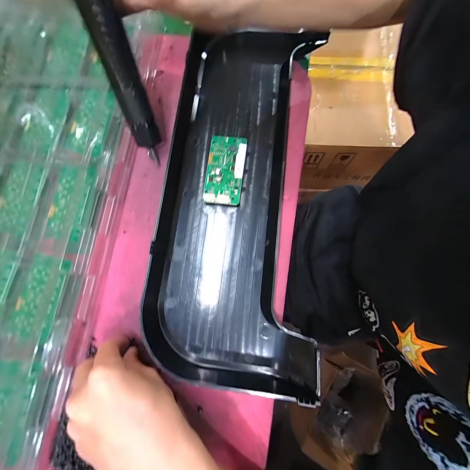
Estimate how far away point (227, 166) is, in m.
0.274
